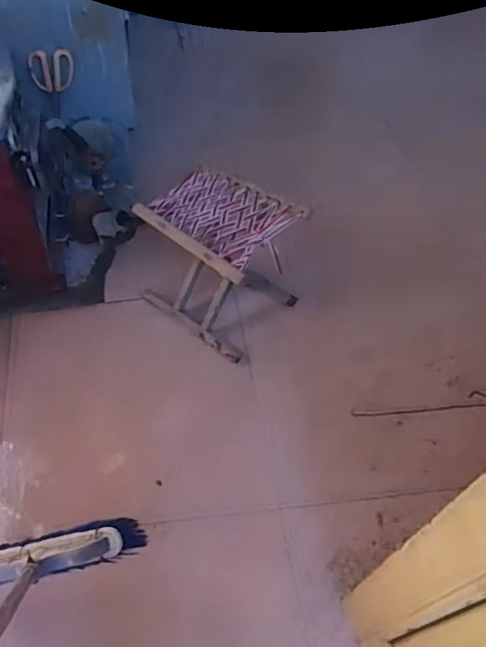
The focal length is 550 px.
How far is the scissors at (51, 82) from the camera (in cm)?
144.9
